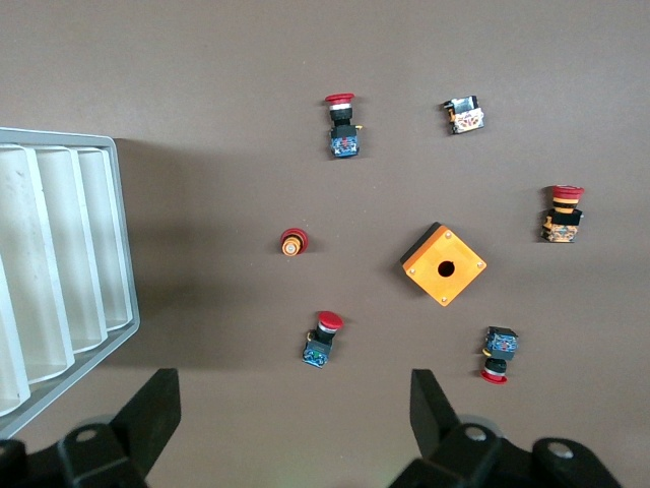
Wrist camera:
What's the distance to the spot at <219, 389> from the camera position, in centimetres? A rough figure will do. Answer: 63
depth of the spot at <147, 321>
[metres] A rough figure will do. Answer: 0.61
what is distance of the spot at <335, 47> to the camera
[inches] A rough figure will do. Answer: 20
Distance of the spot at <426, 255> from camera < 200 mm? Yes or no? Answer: no
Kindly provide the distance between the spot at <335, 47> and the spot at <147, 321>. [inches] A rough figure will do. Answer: 19
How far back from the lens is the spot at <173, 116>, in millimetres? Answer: 536
